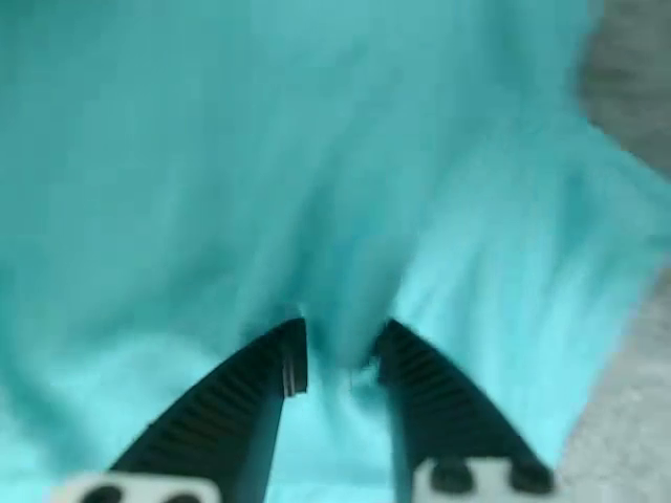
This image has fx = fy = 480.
Q1. How much larger is the depth of point (570,450) than that of point (306,289)? (in cm) A rough figure will do.
A1. 4 centimetres.

Q2. How far does the camera sit from point (401,412)? (in cm) A rough figure will do.
A2. 9 centimetres.

Q3. Could you estimate how far point (449,326) is from the camera? (in cm) A rough figure will do.
A3. 14 centimetres.

Q4. Point (225,444) closer than 20 centimetres to the lens? (Y/N)
A4. Y.

Q5. Does the camera see point (667,458) from a shorter distance than point (141,461)? (Y/N)
A5. N.

Q6. I want to know how far point (401,412) is from point (225,444). (in cm) A rough figure will do.
A6. 3 centimetres.

Q7. Measure the straight-line distance from point (667,458) to point (449,326). (in cm) A rough figure will do.
A7. 13 centimetres.

